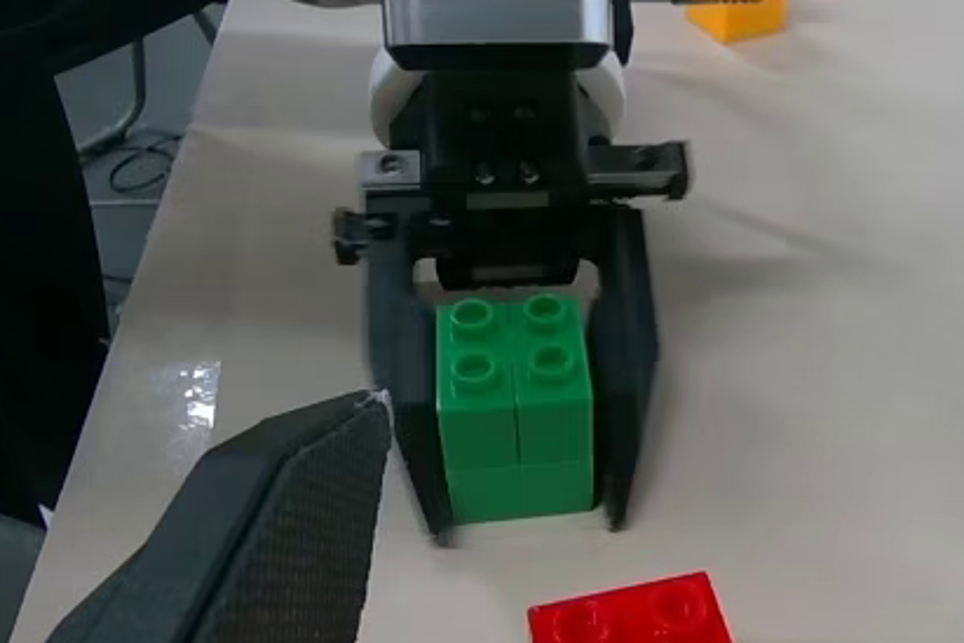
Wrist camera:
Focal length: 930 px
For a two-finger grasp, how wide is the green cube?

3.1 centimeters.

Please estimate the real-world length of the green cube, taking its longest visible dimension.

4.9 centimeters.

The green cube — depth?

18.2 centimeters.

